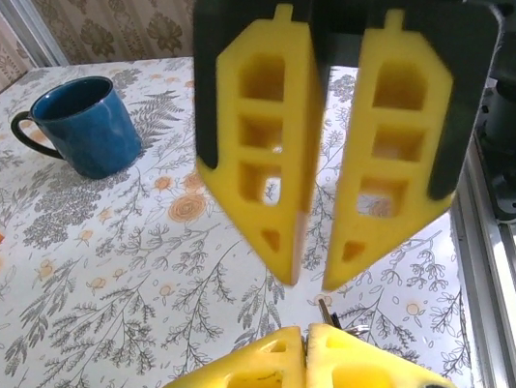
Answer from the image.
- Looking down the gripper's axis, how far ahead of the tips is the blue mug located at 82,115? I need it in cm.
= 30.9
